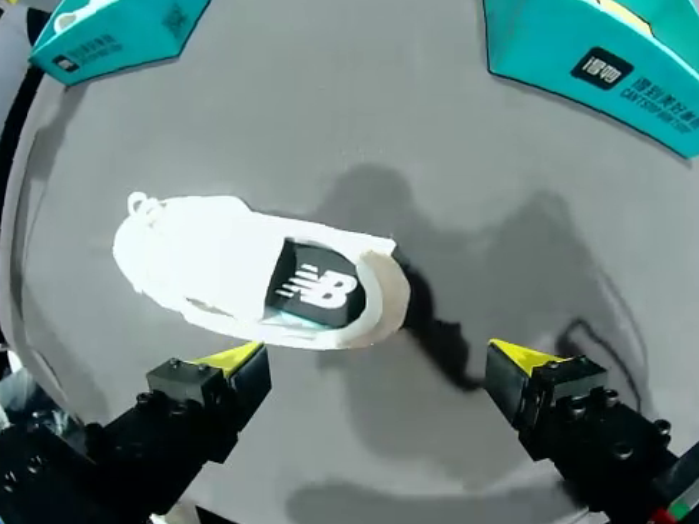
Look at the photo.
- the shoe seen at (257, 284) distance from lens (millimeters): 183
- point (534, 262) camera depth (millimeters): 250
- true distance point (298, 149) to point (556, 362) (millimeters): 269
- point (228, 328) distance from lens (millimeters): 186
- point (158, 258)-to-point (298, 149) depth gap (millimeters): 78
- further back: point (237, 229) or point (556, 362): point (237, 229)
